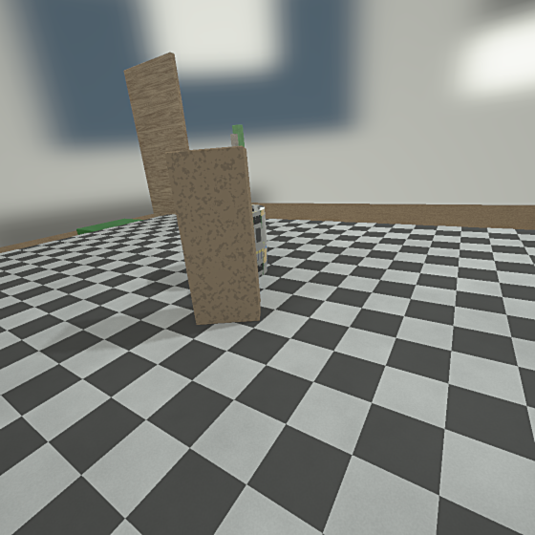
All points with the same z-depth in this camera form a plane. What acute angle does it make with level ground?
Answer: approx. 70 deg
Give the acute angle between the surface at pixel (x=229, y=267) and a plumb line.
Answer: approx. 0 deg
